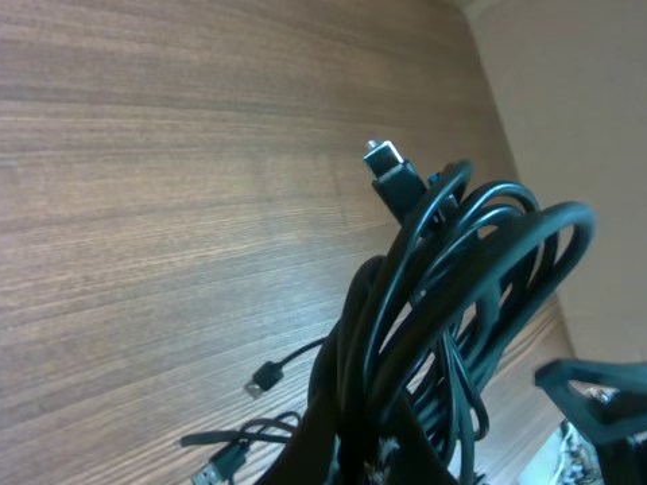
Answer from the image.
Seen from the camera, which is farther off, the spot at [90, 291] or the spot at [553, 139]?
the spot at [553, 139]
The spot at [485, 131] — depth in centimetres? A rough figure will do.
78cm
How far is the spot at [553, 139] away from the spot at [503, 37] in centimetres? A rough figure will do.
23cm
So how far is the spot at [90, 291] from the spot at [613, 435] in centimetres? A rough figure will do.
36cm
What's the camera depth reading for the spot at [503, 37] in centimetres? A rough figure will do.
81cm
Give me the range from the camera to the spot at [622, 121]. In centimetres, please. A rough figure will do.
67cm
